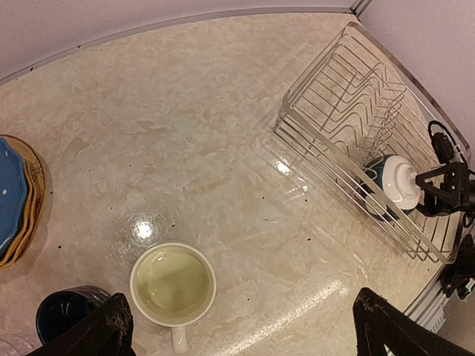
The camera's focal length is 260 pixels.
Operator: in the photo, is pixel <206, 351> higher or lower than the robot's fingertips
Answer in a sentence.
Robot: In the photo, pixel <206, 351> appears lower than the robot's fingertips.
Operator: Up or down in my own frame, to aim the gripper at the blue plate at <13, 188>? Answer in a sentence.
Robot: The gripper should go down.
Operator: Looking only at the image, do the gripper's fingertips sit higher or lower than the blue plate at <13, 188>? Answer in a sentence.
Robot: In the image, the gripper's fingertips appear lower than the blue plate at <13, 188>.
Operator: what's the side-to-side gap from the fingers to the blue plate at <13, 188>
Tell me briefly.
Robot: Approximately 0.282 m left.
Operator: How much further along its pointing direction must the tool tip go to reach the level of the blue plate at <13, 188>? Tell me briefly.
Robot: 0.152 m along the approach axis.
